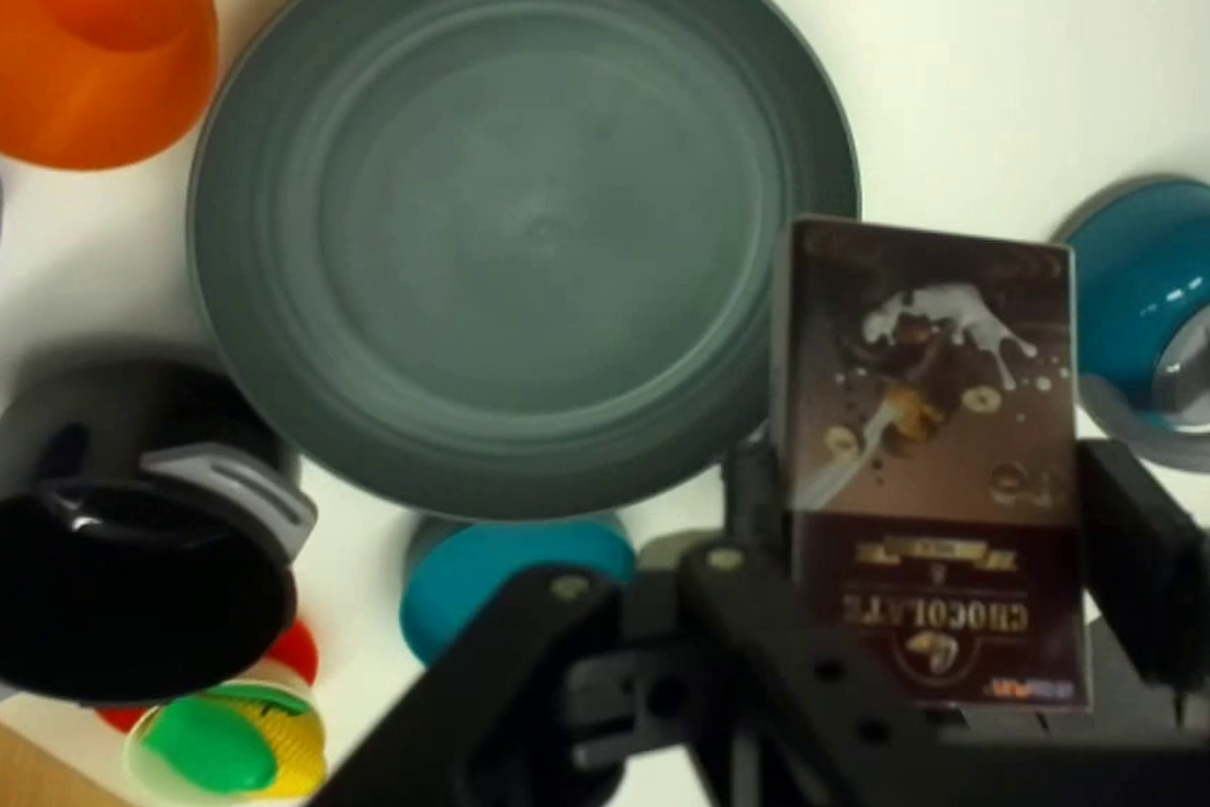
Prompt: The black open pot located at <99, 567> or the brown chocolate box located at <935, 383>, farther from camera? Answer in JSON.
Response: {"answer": "black open pot"}

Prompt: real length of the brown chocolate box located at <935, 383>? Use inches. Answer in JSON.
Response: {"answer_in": 2.7}

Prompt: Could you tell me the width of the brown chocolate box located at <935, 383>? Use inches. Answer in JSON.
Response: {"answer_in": 1.7}

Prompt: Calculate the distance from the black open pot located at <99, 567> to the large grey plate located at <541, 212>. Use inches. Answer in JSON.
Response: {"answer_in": 9.2}

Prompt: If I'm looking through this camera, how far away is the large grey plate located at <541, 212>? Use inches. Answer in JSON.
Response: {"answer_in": 16.6}

